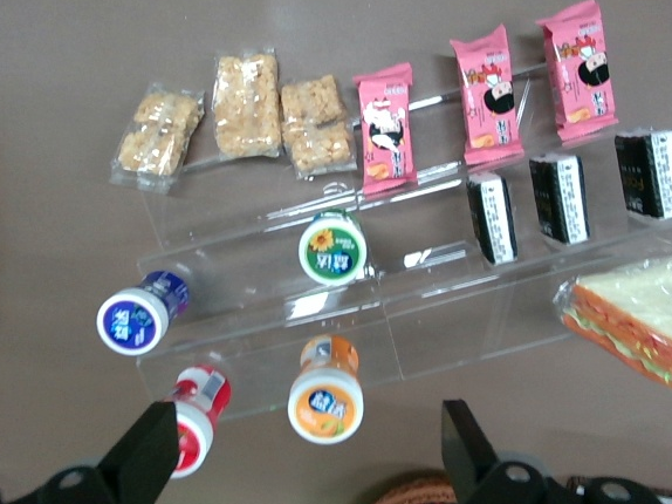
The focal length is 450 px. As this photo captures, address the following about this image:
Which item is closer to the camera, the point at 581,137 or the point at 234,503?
the point at 581,137

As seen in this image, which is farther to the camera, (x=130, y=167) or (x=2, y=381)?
(x=2, y=381)

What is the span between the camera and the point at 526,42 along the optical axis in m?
0.485

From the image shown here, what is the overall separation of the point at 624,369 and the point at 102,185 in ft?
2.233

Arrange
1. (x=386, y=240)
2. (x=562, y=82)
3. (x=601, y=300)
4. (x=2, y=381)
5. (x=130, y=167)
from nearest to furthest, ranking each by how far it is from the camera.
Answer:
(x=601, y=300), (x=562, y=82), (x=130, y=167), (x=386, y=240), (x=2, y=381)

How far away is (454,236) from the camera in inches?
20.93

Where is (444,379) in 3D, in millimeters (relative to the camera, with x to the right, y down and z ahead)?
(138, 162, 572)

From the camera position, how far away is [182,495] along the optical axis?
0.616 meters

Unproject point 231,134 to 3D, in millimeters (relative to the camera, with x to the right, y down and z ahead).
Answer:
(-110, -124, 476)

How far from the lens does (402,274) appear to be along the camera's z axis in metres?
0.542

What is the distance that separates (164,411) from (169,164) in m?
0.394

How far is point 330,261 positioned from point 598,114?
309 millimetres

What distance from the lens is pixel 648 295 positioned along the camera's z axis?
12.99 inches

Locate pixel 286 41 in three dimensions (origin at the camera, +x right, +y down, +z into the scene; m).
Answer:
(-0.054, -0.230, 0.492)

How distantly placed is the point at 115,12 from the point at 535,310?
59.2cm

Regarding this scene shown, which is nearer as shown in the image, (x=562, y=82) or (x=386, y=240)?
(x=562, y=82)

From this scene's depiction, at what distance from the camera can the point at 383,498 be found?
1.907 ft

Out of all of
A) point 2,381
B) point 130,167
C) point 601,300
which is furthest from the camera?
point 2,381

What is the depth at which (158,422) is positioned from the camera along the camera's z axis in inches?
4.94

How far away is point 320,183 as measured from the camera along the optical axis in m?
0.518

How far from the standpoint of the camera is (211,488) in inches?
24.13

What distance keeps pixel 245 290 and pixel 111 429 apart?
26.9 centimetres

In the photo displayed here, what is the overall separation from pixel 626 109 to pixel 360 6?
318mm
